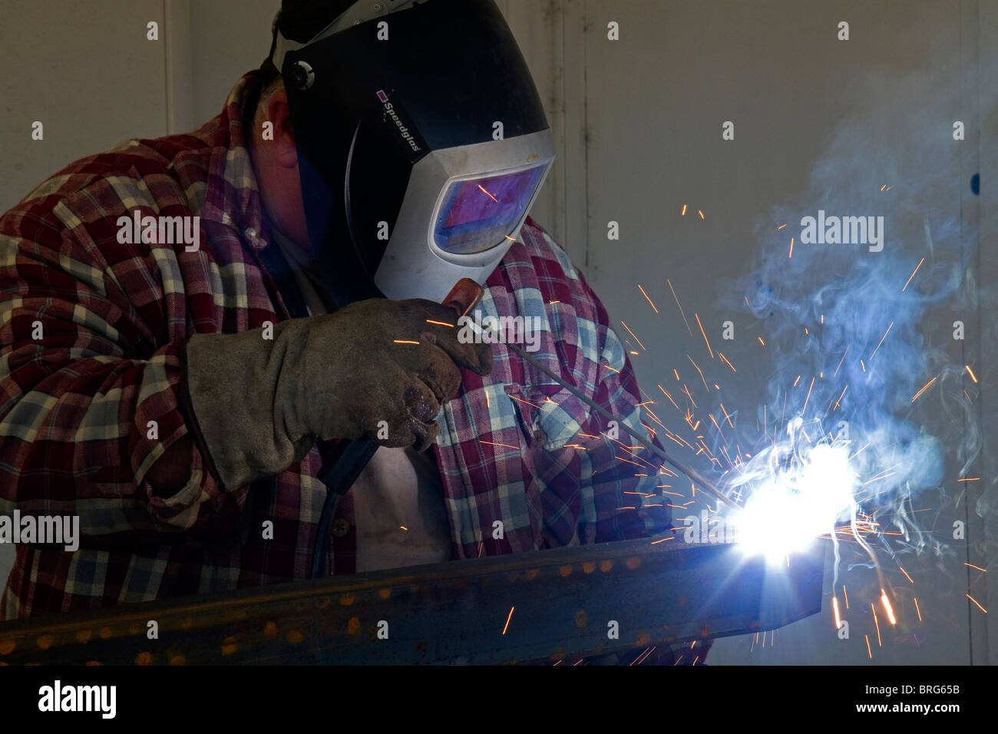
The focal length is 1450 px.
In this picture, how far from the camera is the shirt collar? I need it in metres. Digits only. 1.213
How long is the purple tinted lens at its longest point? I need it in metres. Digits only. 0.105
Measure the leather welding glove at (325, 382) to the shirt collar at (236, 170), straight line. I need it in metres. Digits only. 0.295
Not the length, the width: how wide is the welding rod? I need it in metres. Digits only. 0.004
